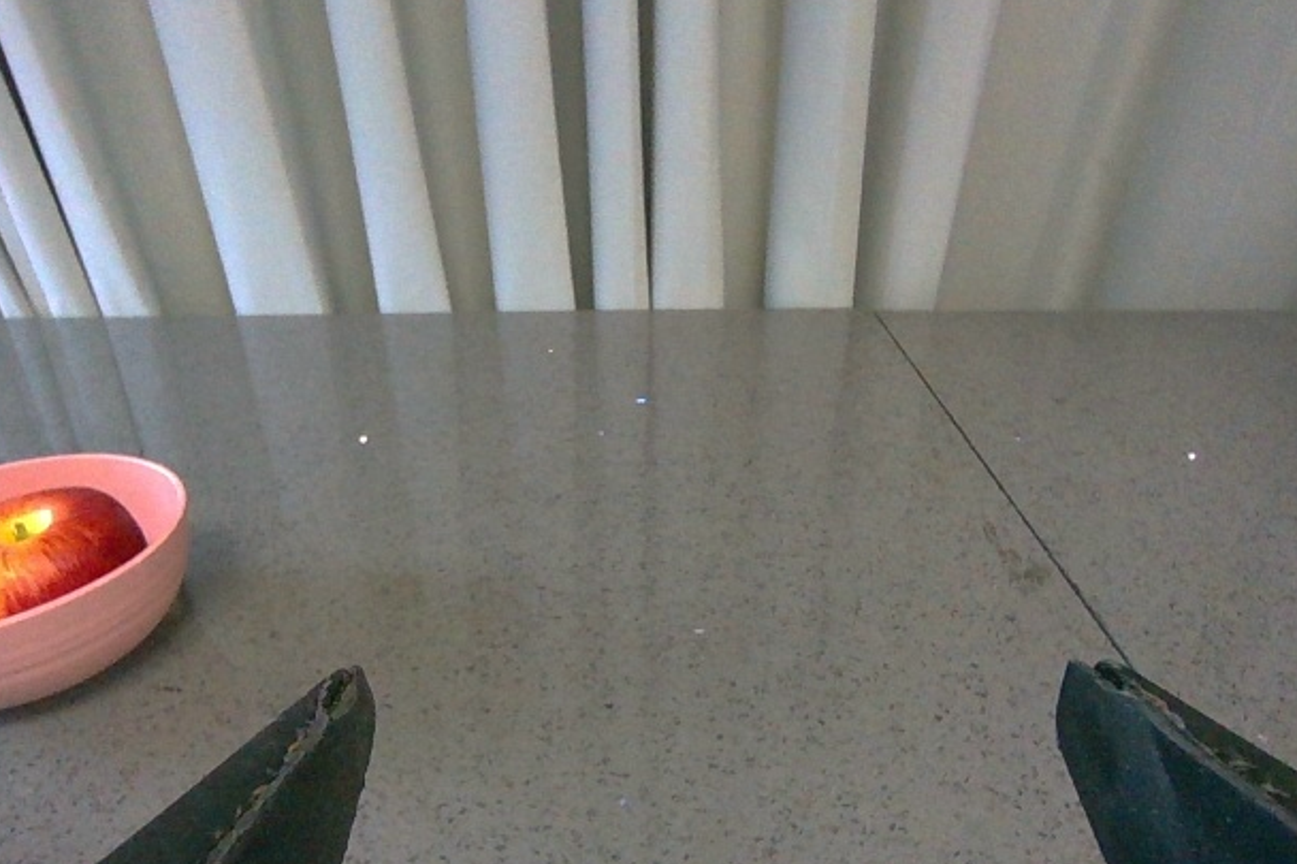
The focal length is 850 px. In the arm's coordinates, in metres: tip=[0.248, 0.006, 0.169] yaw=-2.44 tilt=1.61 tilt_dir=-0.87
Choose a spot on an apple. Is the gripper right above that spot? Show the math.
Apple: pixel (35, 547)
Where the gripper would land: below the picture
Error right in the picture ≈ -0.230 m
Error up in the picture ≈ 0.192 m
Picture right, in the arm's axes = (cos(yaw), sin(yaw)) = (cos(-2.44), sin(-2.44)) = (-0.764, -0.645)
Picture up, in the arm's axes = (-sin(yaw), cos(yaw)) = (0.645, -0.764)
Move = error right × picture right + error up × picture up = -0.230 × (-0.764, -0.645) + 0.192 × (0.645, -0.764) = (0.300, 0.002) m
Goal = tip + move = (0.248, 0.006) + (0.300, 0.002) = (0.548, 0.008) m
Distance to move = √(0.300² + 0.002²) = 0.300 m
Lined up (within 0.02 m)? 0.300 ≥ 0.02, so no
